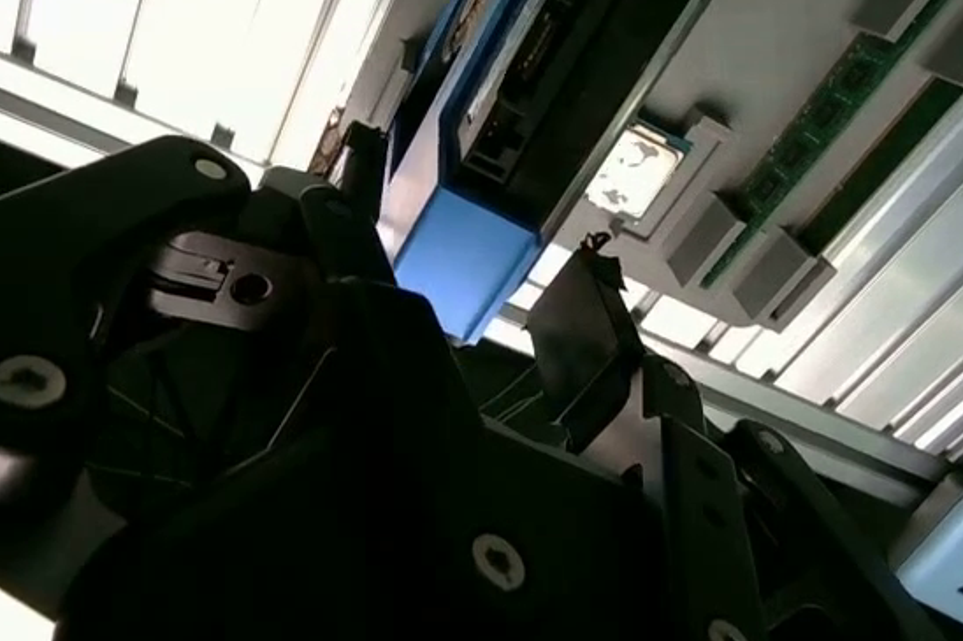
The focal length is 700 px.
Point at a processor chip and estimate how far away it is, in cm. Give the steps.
Position in the image: (642, 162)
Edge pixels: (608, 211), (659, 135)
Size in pixels = sqrt((659 - 608)^2 + (211 - 135)^2) = 92 px
Actual size: about 3.4 cm
Distance = focal length * actual size / size in pixels = 700 * 3.4 / 92 = 25.9 cm
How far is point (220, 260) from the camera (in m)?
0.097
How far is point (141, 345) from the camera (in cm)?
9.3
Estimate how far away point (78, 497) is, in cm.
6.5
